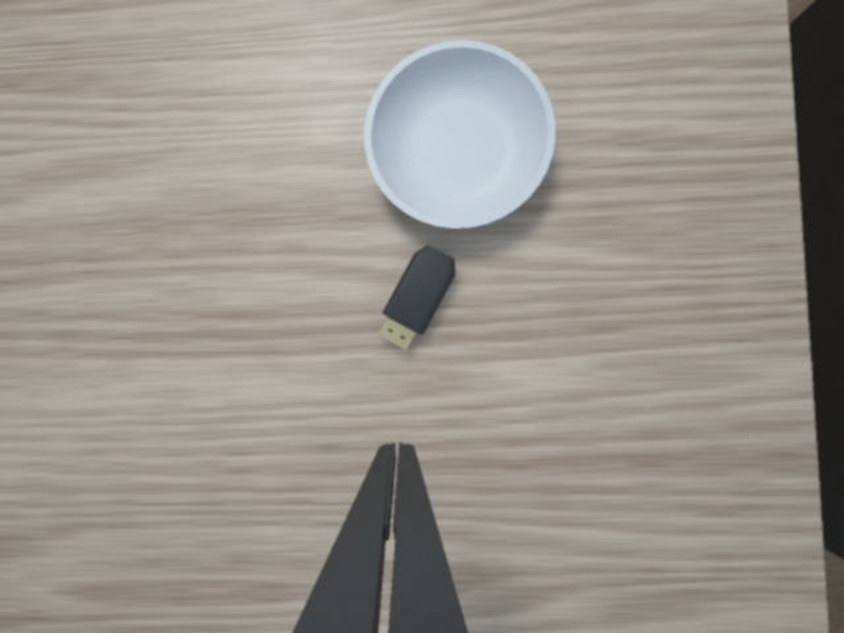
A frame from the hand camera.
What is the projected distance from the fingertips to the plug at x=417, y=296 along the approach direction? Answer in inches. 3.6
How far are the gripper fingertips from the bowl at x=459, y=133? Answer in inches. 5.8
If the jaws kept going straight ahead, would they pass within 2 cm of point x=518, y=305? no
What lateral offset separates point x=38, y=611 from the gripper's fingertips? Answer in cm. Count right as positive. -17.2
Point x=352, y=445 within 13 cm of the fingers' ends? yes
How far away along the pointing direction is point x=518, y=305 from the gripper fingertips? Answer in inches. 3.8
